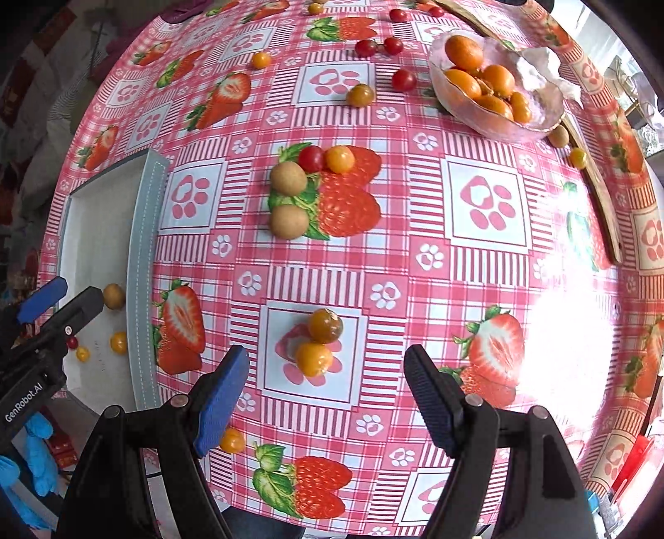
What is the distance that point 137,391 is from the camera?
0.166 meters

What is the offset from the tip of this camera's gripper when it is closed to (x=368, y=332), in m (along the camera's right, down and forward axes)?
(0.028, -0.003, 0.039)

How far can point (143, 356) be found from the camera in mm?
183

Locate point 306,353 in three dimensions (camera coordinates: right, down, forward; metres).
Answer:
(-0.012, 0.044, 0.156)

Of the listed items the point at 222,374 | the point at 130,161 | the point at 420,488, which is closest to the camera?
the point at 222,374

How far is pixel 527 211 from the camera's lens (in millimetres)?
151

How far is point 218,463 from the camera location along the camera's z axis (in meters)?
0.181

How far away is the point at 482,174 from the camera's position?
16.0cm

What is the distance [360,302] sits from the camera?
17.1 centimetres

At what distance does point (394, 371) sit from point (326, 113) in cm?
21.3

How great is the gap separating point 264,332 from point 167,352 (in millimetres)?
105

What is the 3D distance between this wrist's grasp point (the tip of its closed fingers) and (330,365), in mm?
47

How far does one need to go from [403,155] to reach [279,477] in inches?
11.14

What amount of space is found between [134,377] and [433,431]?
226mm

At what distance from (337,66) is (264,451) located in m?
0.365

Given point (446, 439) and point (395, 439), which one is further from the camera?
point (395, 439)

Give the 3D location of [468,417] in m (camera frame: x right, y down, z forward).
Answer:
(0.044, 0.042, 0.062)

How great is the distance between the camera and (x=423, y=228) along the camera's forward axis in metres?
0.166

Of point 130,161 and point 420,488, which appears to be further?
point 130,161

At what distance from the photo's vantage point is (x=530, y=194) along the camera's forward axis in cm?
15.0

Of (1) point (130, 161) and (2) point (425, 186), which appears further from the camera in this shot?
(1) point (130, 161)

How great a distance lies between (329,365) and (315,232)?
92 millimetres

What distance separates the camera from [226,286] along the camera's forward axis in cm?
18.9

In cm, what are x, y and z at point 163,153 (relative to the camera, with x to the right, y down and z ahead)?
(-18.3, -14.7, 21.9)

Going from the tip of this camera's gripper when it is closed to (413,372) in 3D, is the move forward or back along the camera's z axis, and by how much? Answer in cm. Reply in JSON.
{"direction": "back", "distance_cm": 3.4}

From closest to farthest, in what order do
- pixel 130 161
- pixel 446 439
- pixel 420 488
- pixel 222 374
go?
pixel 446 439
pixel 222 374
pixel 420 488
pixel 130 161

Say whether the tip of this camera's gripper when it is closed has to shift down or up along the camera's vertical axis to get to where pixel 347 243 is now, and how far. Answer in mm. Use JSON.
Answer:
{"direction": "up", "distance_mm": 64}
